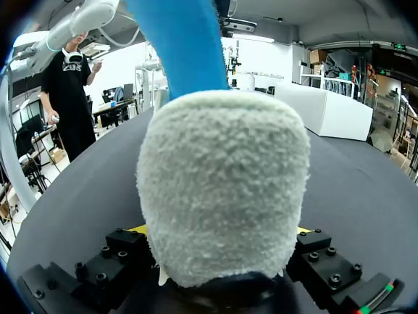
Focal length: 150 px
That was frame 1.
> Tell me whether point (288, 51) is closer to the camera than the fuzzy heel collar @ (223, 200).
no
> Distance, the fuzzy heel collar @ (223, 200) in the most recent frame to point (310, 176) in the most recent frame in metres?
0.215
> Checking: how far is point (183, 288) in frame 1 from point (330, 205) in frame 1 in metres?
0.187
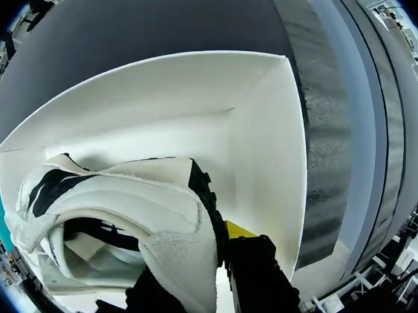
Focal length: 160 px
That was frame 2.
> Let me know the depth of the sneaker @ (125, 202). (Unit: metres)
0.068
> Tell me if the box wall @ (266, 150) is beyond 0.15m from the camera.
no
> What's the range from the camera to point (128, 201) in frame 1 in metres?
0.164
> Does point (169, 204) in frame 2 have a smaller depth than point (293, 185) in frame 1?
no
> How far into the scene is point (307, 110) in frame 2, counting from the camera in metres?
0.198
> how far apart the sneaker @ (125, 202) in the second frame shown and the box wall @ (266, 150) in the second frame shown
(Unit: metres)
0.089
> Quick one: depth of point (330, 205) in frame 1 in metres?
0.138
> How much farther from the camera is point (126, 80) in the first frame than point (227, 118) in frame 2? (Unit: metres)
3.533
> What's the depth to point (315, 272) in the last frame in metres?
0.237
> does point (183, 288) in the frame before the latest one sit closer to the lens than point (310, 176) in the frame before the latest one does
yes
